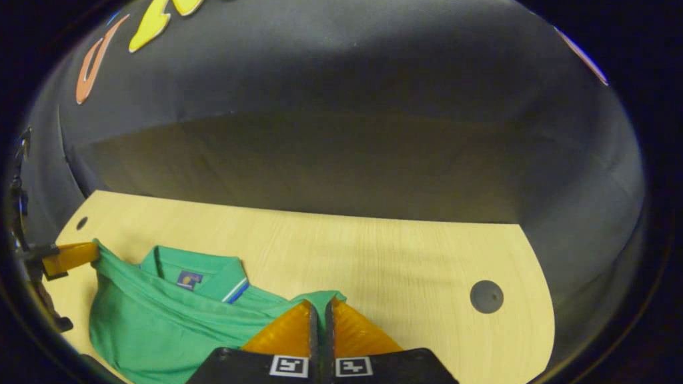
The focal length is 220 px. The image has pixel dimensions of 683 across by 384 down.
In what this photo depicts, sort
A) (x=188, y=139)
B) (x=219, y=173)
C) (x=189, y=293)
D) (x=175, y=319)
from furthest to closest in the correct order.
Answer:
(x=219, y=173) → (x=188, y=139) → (x=189, y=293) → (x=175, y=319)

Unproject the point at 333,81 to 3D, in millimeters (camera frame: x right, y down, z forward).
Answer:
(-4, -106, 157)

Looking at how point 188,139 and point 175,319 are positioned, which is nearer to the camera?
point 175,319

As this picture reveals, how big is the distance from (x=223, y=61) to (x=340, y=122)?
13.3cm

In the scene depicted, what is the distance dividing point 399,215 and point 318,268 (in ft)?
0.464

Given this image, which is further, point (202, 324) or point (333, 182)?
point (333, 182)

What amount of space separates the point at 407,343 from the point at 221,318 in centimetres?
18.9

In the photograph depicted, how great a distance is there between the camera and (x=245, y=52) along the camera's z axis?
5.22 inches

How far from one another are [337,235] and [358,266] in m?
0.060

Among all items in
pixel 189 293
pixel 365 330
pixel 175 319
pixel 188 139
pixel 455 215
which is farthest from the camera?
pixel 455 215

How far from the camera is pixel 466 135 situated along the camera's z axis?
0.181m

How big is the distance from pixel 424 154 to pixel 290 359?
219 mm

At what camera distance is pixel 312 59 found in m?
0.142

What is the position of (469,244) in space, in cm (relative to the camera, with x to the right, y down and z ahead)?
(19.1, 8.2, 26.5)

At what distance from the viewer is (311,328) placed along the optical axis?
0.299 ft

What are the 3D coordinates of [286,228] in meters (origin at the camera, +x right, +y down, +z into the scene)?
(-0.076, 0.057, 0.285)

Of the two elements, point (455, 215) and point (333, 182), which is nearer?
point (333, 182)

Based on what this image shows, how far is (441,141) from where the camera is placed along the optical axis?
192mm

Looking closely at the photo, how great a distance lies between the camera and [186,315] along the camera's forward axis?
0.145 meters

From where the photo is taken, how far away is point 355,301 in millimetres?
196

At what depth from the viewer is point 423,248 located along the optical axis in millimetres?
261

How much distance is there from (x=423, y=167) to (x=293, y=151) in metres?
0.142

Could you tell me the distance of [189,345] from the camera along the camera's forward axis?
116 mm
